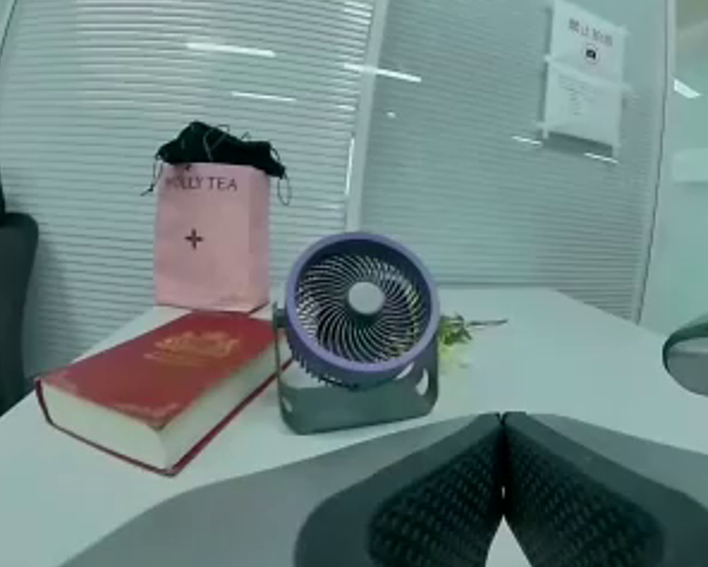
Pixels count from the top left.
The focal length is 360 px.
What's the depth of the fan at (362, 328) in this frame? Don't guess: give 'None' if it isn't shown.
36.6 cm
